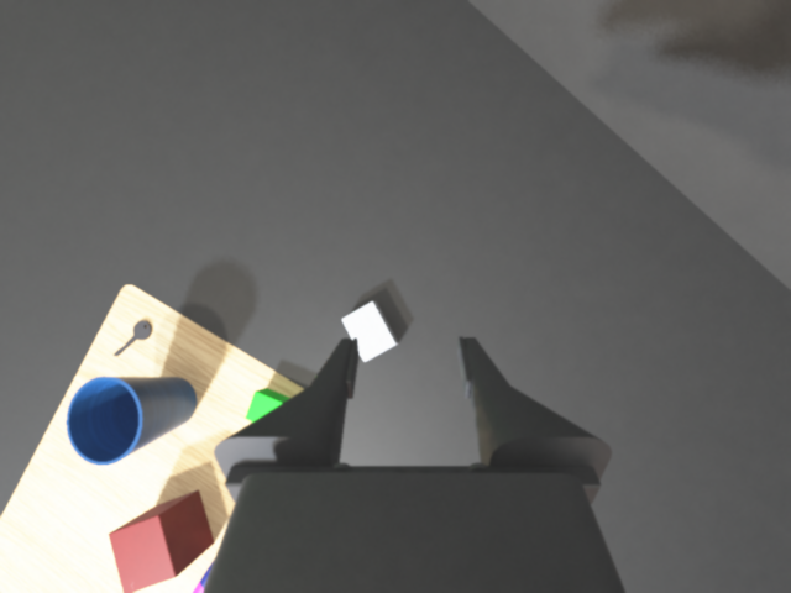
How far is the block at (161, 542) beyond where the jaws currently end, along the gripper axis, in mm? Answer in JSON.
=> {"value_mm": 34}
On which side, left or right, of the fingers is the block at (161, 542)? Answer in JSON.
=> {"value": "left"}
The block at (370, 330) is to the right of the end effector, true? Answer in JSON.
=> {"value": false}
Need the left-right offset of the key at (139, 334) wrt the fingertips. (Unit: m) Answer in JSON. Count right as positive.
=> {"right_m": -0.281}
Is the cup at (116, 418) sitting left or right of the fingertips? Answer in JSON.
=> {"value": "left"}
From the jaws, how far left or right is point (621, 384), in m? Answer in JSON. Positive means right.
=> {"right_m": 0.189}
